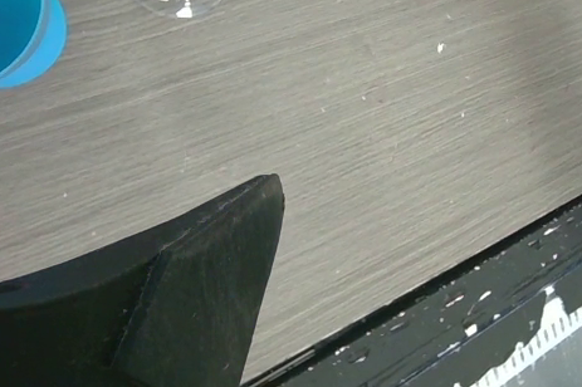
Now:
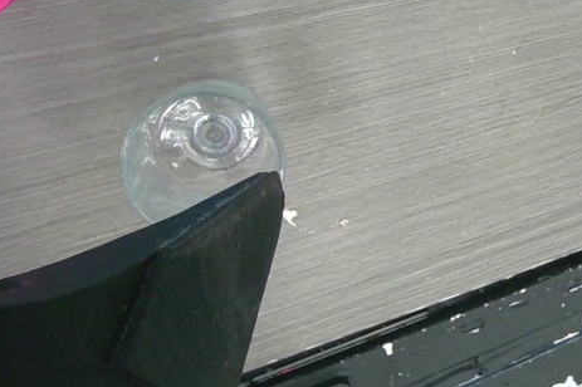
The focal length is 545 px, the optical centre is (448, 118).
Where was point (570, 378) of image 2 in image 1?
[456, 385]
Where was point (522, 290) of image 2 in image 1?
[401, 314]
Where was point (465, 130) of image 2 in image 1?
[326, 175]
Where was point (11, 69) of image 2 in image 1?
out of view
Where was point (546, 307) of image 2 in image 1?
[426, 324]
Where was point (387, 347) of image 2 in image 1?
out of view
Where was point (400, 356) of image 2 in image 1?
out of view
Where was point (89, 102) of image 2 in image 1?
out of view
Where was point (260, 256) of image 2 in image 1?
on the gripper
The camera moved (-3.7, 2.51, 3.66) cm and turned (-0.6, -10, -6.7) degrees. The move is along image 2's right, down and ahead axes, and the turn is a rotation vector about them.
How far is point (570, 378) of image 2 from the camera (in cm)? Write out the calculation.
Match in image 1: (456, 385)
Lens distortion: small
Corrected for the turn = (456, 385) rotated by (0.6, 10, 6.7) degrees = (520, 386)
Disparity in x = 520 - 570 = -50 px
Pixels from centre = 520 - 448 = 72 px
Depth = (focal length * move right - pixels from centre * move ahead) / disparity = (545 * (-3.7) - 72 * 3.66) / (-50) = (-2016.5 - 263.52) / (-50) = -2280.02 / (-50) = 45.6 cm
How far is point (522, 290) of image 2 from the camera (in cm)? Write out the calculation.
Match in image 1: (401, 314)
Lens distortion: small
Corrected for the turn = (401, 314) rotated by (0.6, 10, 6.7) degrees = (474, 306)
Disparity in x = 474 - 522 = -48 px
Pixels from centre = 474 - 448 = 26 px
Depth = (focal length * move right - pixels from centre * move ahead) / disparity = (545 * (-3.7) - 26 * 3.66) / (-48) = (-2016.5 - 95.16) / (-48) = -2111.66 / (-48) = 44.0 cm
